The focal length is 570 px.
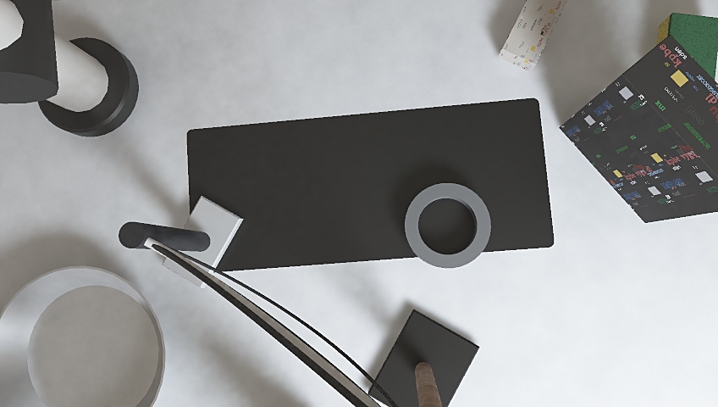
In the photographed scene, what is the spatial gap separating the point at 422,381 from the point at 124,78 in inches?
21.96

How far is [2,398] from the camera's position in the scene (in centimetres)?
74.1

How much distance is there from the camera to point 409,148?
30.43 inches

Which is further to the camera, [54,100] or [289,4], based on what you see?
[289,4]

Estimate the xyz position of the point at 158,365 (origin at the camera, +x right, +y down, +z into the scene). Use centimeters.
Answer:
(-26.6, 21.5, 75.4)

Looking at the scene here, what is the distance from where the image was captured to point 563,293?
2.424 ft

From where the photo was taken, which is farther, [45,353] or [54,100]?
[45,353]

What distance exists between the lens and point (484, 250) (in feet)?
2.47

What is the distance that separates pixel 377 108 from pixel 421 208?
0.503ft

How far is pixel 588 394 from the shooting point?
72.4 cm

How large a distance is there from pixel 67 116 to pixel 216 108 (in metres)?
0.20

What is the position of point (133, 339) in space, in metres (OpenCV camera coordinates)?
(-0.307, 0.185, 0.771)

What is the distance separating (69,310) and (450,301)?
0.52 metres

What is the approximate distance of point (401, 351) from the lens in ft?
2.40

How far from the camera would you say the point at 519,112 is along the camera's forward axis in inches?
30.19

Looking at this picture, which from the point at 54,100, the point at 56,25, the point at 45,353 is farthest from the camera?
the point at 56,25

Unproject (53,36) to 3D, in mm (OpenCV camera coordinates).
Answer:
(-347, -189, 644)

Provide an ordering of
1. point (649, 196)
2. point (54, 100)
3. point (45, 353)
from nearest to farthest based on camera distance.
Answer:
1. point (649, 196)
2. point (54, 100)
3. point (45, 353)

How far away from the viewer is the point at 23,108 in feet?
2.69

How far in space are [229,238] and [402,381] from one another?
0.29 m

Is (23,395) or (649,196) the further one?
(23,395)

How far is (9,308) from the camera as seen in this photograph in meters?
0.75

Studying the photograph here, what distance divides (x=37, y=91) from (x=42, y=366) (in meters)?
0.38
